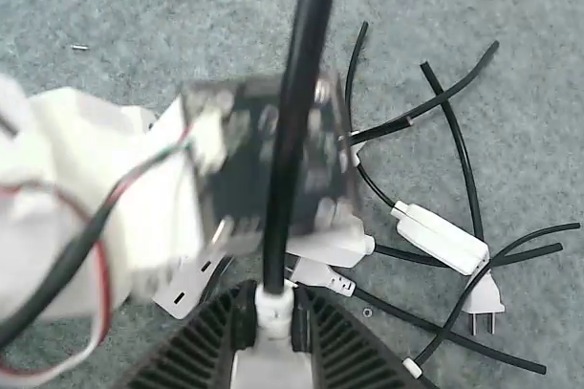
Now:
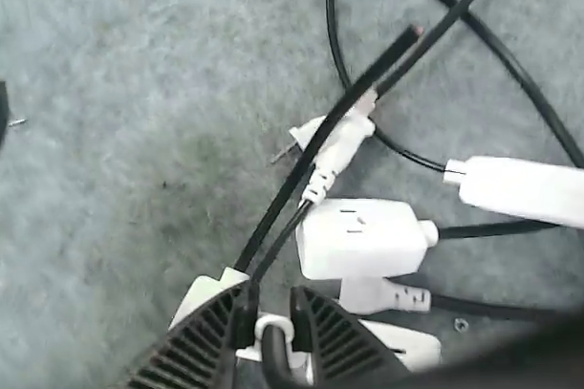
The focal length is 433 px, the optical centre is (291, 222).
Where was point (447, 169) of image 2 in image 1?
[395, 206]
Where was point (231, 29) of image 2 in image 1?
[277, 41]
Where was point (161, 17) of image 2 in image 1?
[225, 8]
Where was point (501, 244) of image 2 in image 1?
[411, 267]
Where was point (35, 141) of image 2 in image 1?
[94, 72]
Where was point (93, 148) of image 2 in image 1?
[141, 95]
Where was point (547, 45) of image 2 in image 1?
[488, 143]
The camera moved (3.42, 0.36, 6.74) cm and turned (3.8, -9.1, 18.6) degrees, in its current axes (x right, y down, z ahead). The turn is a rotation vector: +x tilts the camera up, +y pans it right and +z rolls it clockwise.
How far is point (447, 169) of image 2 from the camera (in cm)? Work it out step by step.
Same point in image 1: (395, 206)
Lens distortion: small
With the camera's turn undone = (395, 206) rotated by (-3.8, 9.1, -18.6) degrees = (463, 189)
Parallax in y = 189 - 169 = 20 px
Pixels from centre = 189 - 222 = -33 px
Depth = (focal length * move down - pixels from centre * move ahead) / parallax = (433 * 0.36 - (-33) * 6.74) / 20 = (155.88 - (-222.42)) / 20 = 378.3 / 20 = 18.9 cm
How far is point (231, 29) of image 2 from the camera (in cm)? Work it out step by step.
Same point in image 1: (277, 41)
Lens distortion: small
With the camera's turn undone = (277, 41) rotated by (-3.8, 9.1, -18.6) degrees = (293, 76)
Parallax in x = 293 - 231 = 62 px
Pixels from centre = 293 - 291 = 2 px
Depth = (focal length * move right - pixels from centre * move ahead) / parallax = (433 * 3.42 - 2 * 6.74) / 62 = (1480.86 - 13.48) / 62 = 1467.38 / 62 = 23.7 cm
